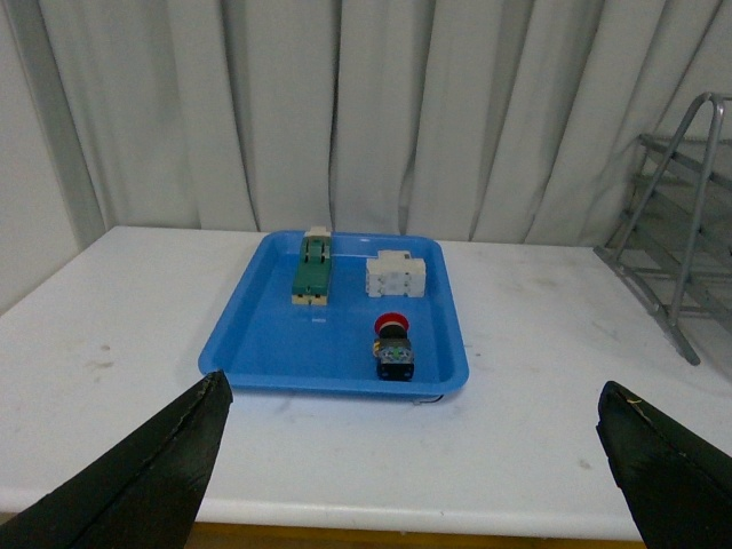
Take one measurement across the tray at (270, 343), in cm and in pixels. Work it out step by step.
Real size ≈ 26.2 cm
Opposite edges: (226, 307), (457, 320)
Size in the image = √((457 − 226)² + (320 − 307)²) = 231 px
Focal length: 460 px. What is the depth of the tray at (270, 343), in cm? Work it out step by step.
Depth = focal length × real size / size in the image = 460 × 26.2 / 231 = 52.2 cm
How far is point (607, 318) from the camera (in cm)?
57.7
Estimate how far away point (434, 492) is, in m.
0.365
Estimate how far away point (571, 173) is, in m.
0.657
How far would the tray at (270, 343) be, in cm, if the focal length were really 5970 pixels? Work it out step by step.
Depth = focal length × real size / size in the image = 5970 × 26.2 / 231 = 677.1 cm
